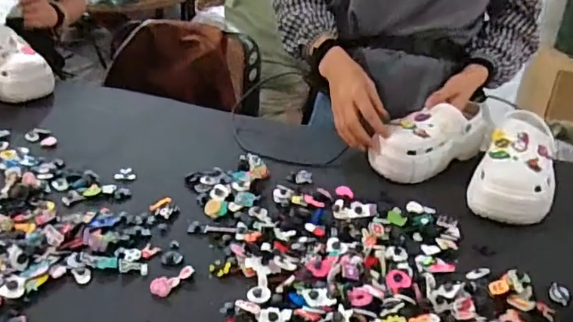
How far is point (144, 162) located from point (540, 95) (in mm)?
2266

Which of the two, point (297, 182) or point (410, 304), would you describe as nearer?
point (410, 304)

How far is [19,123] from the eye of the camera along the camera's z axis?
37.00 inches

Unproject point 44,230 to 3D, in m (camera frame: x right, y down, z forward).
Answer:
(-0.304, 0.087, 0.668)

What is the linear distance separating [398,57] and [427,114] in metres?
0.137

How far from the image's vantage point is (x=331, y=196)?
0.794m

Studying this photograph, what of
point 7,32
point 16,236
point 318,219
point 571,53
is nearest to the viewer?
point 16,236

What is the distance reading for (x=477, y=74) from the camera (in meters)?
0.916

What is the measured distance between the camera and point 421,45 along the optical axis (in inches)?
37.53

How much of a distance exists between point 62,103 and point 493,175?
0.780 meters

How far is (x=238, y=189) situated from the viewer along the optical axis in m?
0.787

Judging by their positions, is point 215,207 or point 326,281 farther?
point 215,207

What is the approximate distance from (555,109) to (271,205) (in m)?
1.990

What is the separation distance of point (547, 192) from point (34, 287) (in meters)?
0.686

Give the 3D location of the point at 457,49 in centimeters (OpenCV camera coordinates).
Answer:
(31.0, -20.2, 96.4)

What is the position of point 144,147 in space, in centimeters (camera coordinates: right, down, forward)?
(-24.0, -2.2, 89.4)

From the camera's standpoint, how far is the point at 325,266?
64.4 centimetres

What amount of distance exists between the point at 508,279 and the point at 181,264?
0.397m

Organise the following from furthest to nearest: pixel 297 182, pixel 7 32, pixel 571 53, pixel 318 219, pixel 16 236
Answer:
pixel 571 53 → pixel 7 32 → pixel 297 182 → pixel 318 219 → pixel 16 236

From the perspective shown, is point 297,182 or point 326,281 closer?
point 326,281

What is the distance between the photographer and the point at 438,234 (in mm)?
725

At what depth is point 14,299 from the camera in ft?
1.870

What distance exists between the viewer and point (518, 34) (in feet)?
3.262
